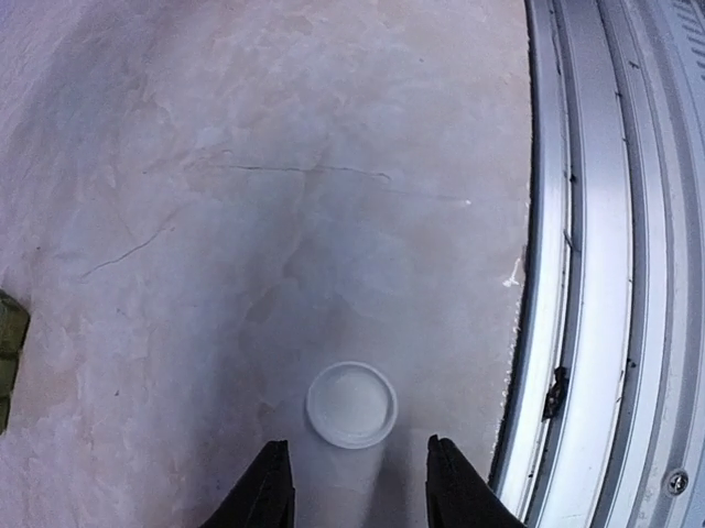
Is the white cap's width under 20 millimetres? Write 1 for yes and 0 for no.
0
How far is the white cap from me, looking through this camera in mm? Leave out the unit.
133
